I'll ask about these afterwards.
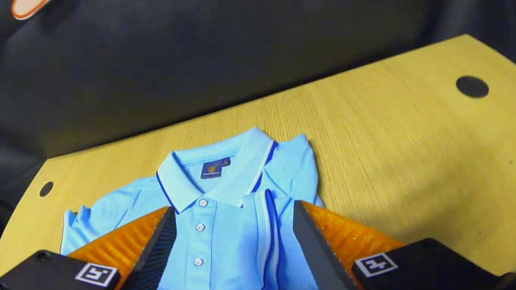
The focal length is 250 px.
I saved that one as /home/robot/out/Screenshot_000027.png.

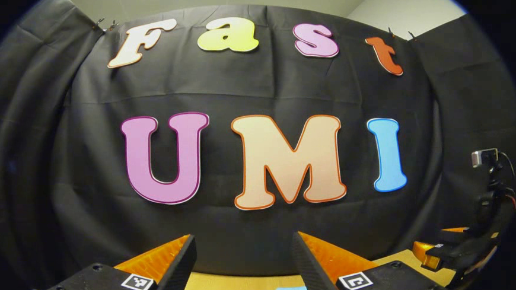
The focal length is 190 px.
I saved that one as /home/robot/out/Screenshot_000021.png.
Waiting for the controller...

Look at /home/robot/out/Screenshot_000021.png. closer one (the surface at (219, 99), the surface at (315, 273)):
the surface at (315, 273)
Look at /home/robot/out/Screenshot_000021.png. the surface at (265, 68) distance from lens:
63.2cm
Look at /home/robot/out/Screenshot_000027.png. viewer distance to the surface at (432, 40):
35.0cm
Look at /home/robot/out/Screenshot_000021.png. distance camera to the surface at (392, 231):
48.7cm
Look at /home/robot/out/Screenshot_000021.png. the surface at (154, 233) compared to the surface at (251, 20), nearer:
the surface at (154, 233)
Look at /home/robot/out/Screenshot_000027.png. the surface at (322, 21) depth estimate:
29.4cm
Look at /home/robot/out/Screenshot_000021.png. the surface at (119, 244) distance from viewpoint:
45.6cm
